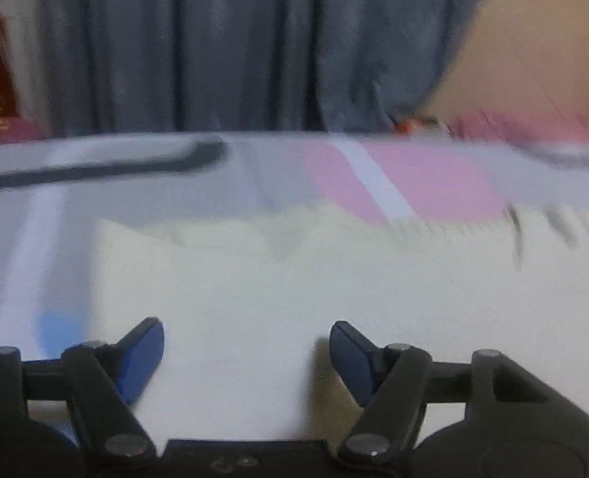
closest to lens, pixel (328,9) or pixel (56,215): pixel (56,215)
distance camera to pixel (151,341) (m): 0.135
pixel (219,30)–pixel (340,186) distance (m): 0.922
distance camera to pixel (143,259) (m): 0.203
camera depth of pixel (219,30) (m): 1.005
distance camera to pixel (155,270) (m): 0.198
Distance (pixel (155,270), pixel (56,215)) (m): 0.088
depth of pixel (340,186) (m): 0.287
